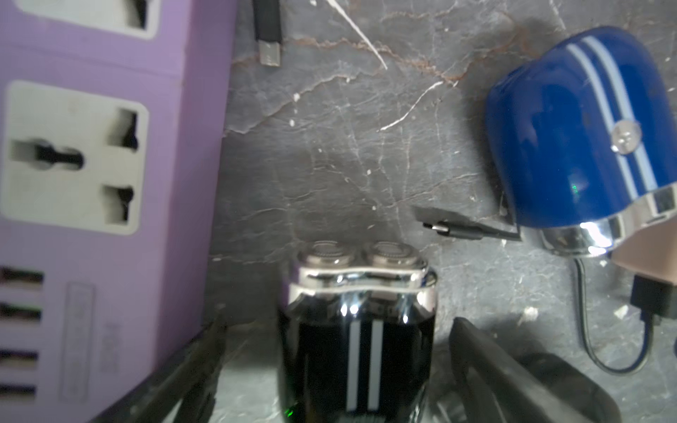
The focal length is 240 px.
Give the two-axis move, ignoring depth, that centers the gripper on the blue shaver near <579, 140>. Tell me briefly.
Just 78 mm to the right and 70 mm up.

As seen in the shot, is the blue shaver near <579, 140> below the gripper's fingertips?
No.

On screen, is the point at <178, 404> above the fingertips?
No.

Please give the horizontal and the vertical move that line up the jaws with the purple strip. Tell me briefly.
Approximately 61 mm to the left and 63 mm up.

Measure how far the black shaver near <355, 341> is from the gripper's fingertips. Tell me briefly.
approx 27 mm

